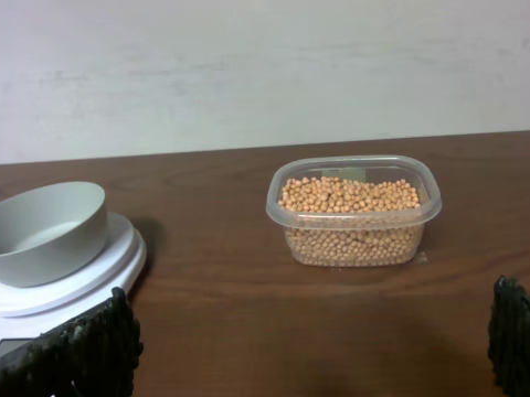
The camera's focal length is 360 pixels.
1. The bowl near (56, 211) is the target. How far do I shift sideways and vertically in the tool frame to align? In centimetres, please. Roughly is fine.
26 to the left, 10 down
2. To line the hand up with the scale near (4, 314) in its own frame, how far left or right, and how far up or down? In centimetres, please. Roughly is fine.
25 to the left, 14 down
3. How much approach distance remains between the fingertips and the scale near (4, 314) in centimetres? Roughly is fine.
15
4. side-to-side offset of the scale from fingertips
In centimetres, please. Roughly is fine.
25 to the left
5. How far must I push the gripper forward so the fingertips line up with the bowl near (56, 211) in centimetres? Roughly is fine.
26
